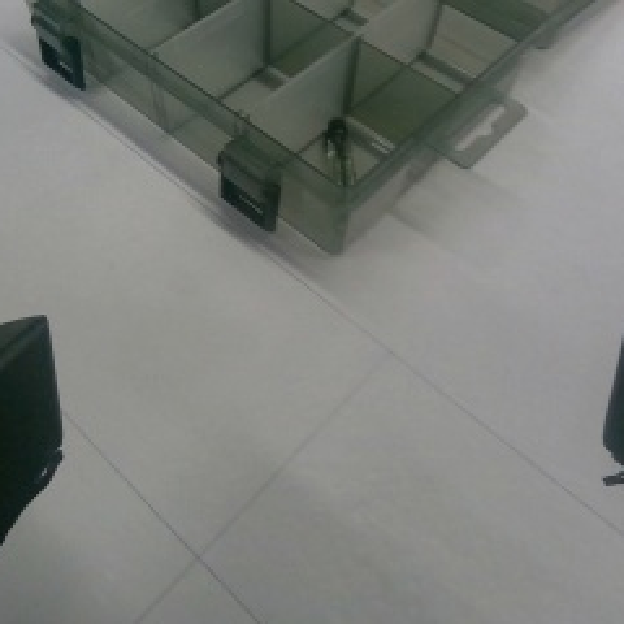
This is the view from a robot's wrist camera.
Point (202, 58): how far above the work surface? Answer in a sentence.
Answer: Relative to the work surface, the height of point (202, 58) is 1.1 in.
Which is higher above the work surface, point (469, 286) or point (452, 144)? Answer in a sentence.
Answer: Of point (469, 286) and point (452, 144), point (452, 144) is higher.
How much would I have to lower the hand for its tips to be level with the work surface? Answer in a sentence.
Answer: The fingertips are 3.2 in off the work surface.
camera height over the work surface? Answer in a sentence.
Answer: The camera is 7.2 in above the work surface.
